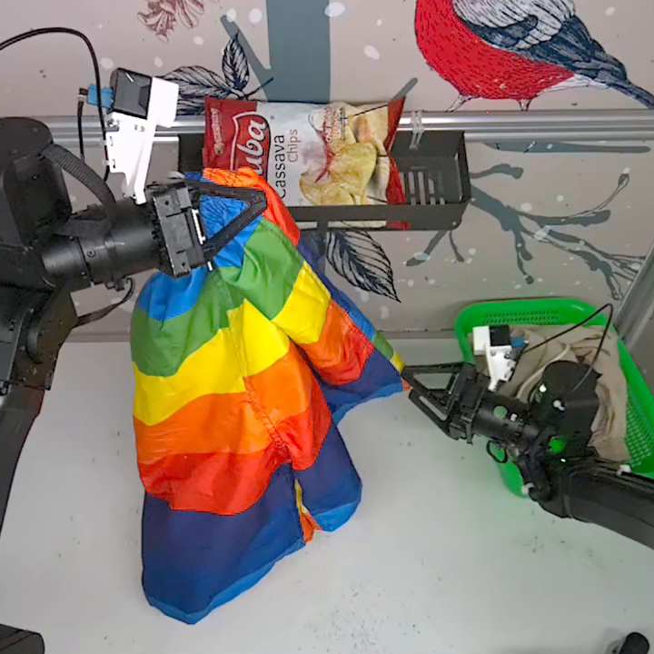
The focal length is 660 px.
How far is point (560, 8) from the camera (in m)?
0.878
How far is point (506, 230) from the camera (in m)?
1.133
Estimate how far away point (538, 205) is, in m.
1.109
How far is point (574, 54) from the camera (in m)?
0.921
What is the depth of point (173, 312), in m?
0.621
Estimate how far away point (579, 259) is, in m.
1.178
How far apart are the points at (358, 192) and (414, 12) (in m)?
0.247
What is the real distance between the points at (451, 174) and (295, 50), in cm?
28.3
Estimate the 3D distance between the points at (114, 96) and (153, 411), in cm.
33.4
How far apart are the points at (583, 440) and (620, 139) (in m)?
0.535
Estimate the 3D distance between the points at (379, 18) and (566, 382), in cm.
55.3
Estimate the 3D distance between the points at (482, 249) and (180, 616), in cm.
80.4
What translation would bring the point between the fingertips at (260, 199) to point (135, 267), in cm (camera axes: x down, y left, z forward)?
6.5, 9.5, -4.3
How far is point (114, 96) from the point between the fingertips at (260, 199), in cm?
13.7
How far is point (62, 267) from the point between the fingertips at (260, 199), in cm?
17.4
